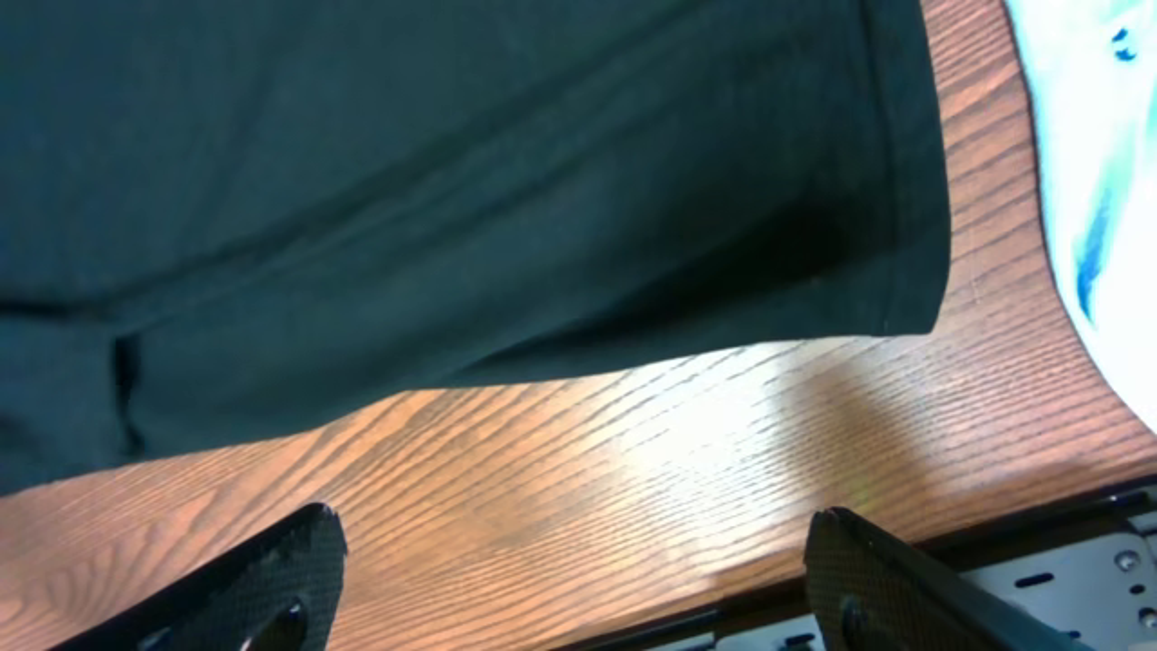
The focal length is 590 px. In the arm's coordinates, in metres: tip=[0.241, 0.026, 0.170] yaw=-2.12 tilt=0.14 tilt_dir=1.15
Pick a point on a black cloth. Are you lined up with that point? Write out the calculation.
Black cloth: pixel (355, 201)
Where the gripper would land: (633, 228)
Error right in the image ≈ -0.127 m
Error up in the image ≈ 0.007 m
Image right, in the arm's axes = (cos(yaw), sin(yaw)) = (cos(-2.12), sin(-2.12)) = (-0.522, -0.853)
Image up, in the arm's axes = (-sin(yaw), cos(yaw)) = (0.853, -0.522)
Move = error right × image right + error up × image up = -0.127 × (-0.522, -0.853) + 0.007 × (0.853, -0.522) = (0.072, 0.105) m
Target = tip + move = (0.241, 0.026) + (0.072, 0.105) = (0.313, 0.131) m
Length of the move = √(0.072² + 0.105²) = 0.127 m
Lined up (within 0.02 m)? 0.127 ≥ 0.02, so no
